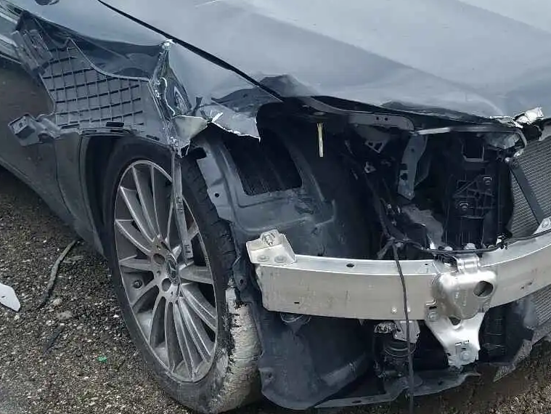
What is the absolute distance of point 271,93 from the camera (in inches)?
79.8

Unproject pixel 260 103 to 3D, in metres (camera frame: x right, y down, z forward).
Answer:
(-0.03, -0.25, 2.03)

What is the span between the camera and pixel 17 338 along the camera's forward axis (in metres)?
3.24

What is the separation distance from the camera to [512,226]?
2174mm

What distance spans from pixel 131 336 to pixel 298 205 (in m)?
1.12

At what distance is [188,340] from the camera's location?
8.57ft

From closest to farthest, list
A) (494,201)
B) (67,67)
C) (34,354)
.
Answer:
(494,201) < (67,67) < (34,354)

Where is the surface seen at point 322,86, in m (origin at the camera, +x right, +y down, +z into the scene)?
(0.11, -0.28, 1.97)

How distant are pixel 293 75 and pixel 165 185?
0.68 m

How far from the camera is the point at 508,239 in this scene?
2.12m

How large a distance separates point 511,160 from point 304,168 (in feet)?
1.74

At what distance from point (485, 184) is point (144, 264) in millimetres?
1204

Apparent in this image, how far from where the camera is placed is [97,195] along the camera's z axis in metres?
2.87

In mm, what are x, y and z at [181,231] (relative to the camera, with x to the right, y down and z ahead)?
(-269, 68, 2447)

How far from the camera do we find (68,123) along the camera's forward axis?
264 centimetres

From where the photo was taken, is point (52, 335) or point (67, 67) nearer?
point (67, 67)

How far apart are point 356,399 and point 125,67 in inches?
43.9

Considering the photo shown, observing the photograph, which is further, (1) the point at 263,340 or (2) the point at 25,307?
(2) the point at 25,307

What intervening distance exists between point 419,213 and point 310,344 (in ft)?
1.56

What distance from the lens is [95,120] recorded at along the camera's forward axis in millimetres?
2514

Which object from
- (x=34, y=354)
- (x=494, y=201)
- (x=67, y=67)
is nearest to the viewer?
(x=494, y=201)

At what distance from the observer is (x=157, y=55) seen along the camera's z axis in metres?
2.25

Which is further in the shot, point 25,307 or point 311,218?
point 25,307
